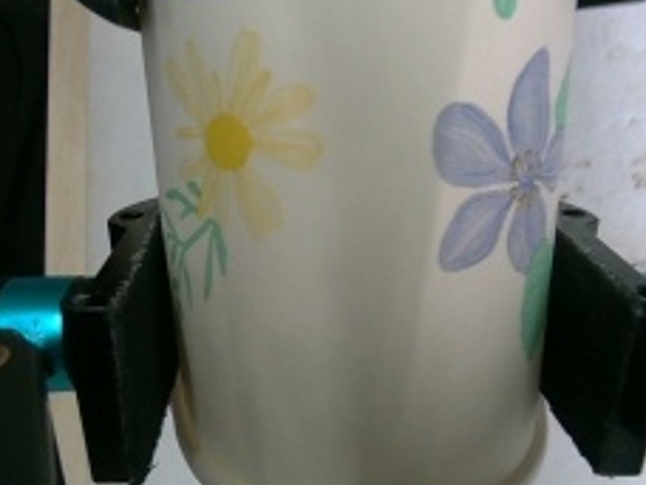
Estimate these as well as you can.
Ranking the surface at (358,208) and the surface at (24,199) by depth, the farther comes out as the surface at (24,199).
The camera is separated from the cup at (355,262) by 73 mm.
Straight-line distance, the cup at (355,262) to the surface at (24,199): 258 mm.
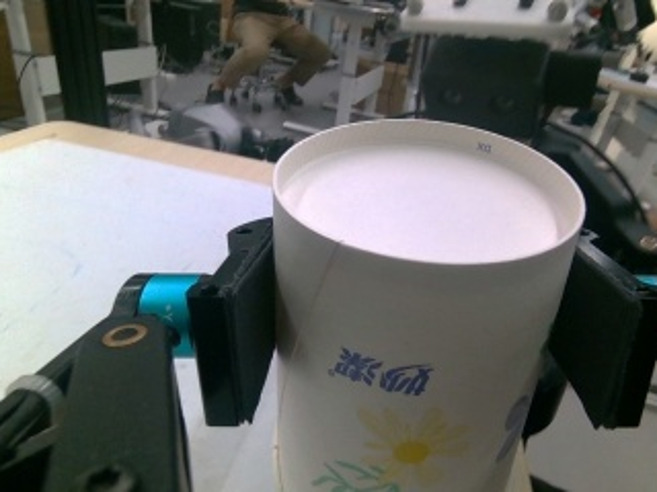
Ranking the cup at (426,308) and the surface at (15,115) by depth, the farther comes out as the surface at (15,115).
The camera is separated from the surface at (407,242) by 68 mm.
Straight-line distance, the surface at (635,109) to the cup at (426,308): 3583 mm.
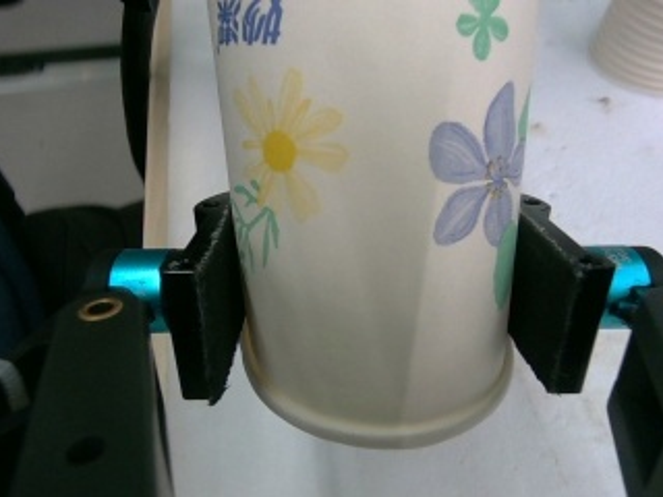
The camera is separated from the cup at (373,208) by 73 mm.
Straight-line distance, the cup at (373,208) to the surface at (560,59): 287 mm.
